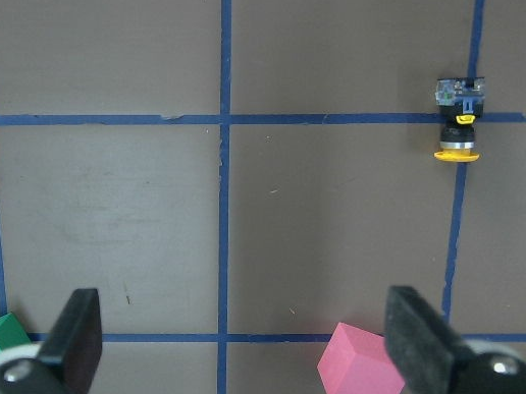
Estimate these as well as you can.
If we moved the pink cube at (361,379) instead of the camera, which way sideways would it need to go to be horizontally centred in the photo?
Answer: left
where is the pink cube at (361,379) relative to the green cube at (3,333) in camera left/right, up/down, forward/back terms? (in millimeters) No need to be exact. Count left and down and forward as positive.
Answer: [-353, 35, -27]
